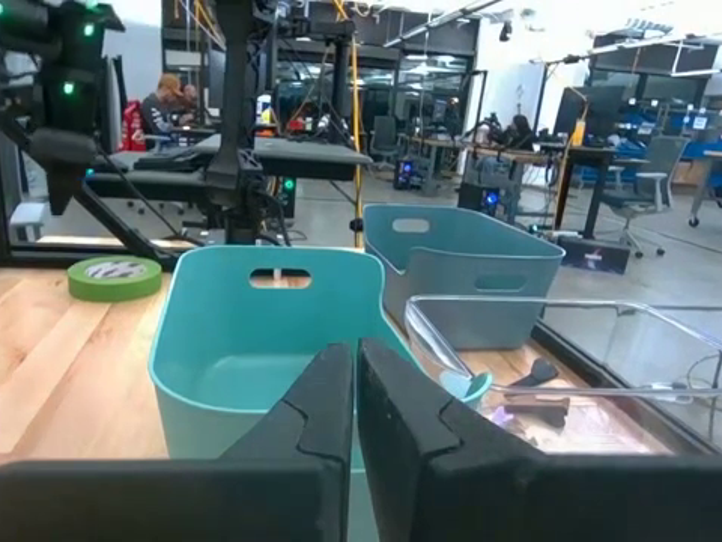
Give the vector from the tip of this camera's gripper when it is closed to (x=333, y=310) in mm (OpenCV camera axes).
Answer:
(-28, 20, 375)

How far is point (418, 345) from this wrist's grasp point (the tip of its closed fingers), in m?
0.28

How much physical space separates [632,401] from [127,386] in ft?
1.52

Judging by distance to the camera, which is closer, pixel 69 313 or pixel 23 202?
pixel 69 313

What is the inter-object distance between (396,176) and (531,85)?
1681 millimetres

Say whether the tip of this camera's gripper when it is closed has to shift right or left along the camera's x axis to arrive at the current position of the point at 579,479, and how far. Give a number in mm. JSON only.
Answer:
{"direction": "right", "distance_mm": 17}

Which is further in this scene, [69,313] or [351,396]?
[69,313]

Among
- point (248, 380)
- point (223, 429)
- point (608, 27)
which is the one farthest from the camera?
point (608, 27)

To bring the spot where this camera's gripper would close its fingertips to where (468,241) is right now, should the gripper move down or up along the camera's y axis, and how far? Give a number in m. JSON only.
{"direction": "up", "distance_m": 0.063}

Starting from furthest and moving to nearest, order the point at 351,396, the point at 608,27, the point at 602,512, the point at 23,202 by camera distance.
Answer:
the point at 608,27
the point at 23,202
the point at 351,396
the point at 602,512

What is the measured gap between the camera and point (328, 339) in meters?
0.49

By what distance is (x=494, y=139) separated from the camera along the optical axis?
471.5 cm

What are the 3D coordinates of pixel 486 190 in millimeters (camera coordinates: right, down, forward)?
(1148, -747, 4675)

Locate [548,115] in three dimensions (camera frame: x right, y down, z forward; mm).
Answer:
(1916, -1611, 5260)

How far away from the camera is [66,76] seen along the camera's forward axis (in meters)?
0.46

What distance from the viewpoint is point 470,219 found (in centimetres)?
74.4

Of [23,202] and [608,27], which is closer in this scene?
[23,202]

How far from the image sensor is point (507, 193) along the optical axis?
4699 mm

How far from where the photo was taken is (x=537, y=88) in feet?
17.24

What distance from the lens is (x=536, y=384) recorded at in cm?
45.0

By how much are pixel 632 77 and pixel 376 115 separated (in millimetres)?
2546

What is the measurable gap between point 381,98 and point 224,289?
16.762ft

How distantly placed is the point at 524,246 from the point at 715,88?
5.75m

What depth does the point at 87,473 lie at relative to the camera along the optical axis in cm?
3.2

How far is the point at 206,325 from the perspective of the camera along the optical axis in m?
0.45

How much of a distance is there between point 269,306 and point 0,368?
26.2 cm

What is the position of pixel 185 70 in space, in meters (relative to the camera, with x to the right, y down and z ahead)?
(-1.789, -2.048, 4.794)
